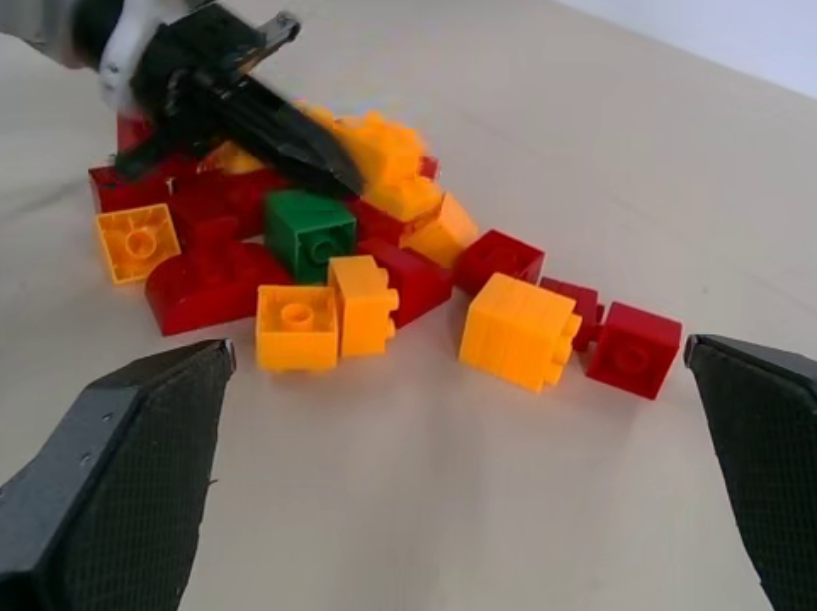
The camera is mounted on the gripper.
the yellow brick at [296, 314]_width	3.0 cm.
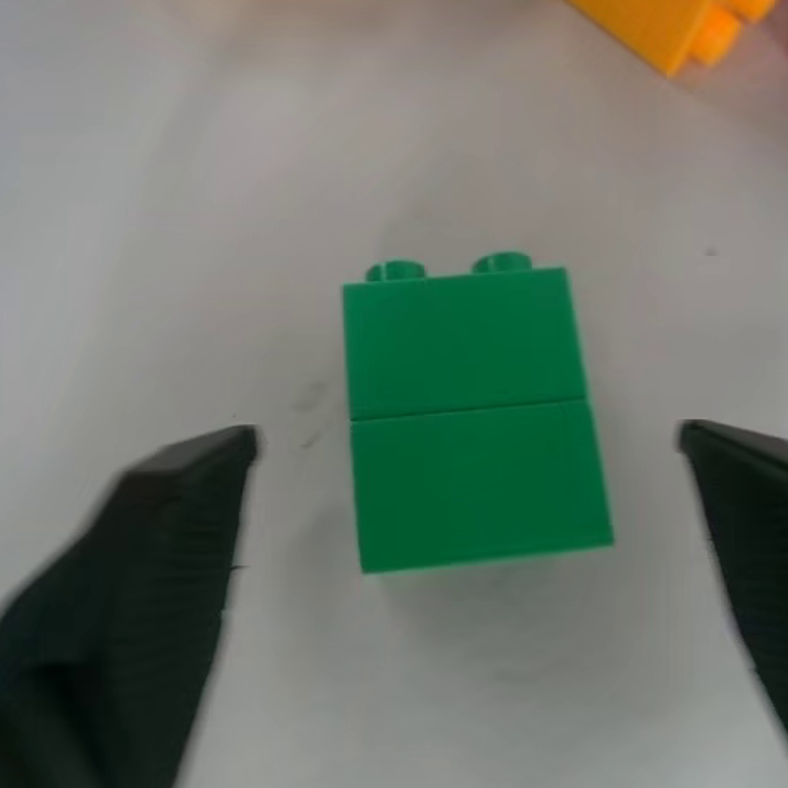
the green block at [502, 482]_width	2.1 cm.
